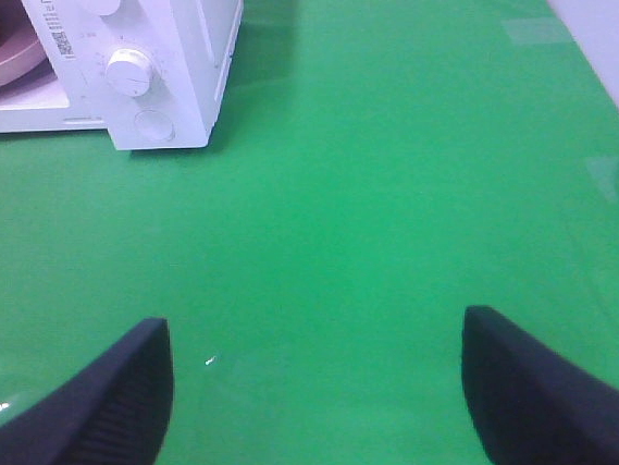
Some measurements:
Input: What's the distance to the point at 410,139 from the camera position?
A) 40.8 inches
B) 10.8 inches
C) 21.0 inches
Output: C
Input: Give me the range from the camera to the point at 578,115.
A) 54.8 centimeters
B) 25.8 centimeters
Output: A
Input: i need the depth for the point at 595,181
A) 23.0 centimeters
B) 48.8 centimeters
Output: B
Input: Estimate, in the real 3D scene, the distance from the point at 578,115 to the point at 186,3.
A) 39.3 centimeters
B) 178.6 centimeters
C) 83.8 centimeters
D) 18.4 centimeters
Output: A
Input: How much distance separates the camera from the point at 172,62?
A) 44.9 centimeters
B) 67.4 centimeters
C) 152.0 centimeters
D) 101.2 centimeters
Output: A
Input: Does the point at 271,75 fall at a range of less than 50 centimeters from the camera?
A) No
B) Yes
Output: A
